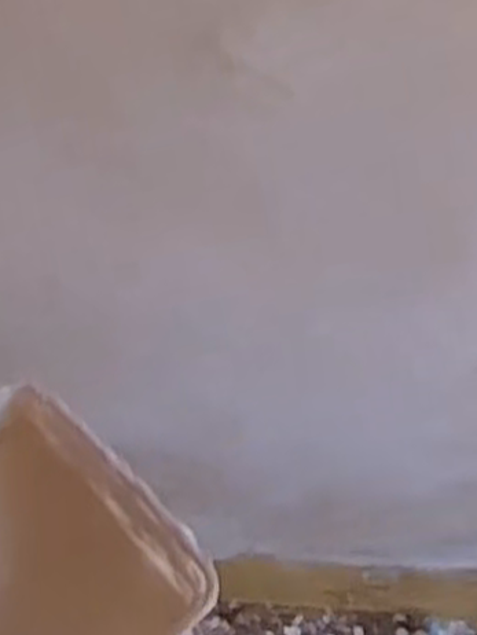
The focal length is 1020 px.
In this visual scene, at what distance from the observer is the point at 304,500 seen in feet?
3.586

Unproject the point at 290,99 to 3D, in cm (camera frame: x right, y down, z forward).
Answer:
(2.8, -11.8, 54.5)

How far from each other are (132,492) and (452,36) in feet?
0.945

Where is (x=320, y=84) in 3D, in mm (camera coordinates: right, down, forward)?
(44, -124, 534)

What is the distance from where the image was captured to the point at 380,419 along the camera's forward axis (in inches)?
37.03

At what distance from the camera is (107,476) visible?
558 millimetres

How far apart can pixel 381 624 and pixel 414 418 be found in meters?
0.640

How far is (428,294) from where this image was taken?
0.766 metres

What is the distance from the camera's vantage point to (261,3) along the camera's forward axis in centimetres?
47.9

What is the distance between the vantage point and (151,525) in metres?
0.558

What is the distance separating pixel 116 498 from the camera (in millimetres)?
562

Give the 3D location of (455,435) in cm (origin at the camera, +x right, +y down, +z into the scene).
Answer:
(20.0, 10.6, 95.7)

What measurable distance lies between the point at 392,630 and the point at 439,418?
2.130ft

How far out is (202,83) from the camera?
1.789 feet

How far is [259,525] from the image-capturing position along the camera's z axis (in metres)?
1.166
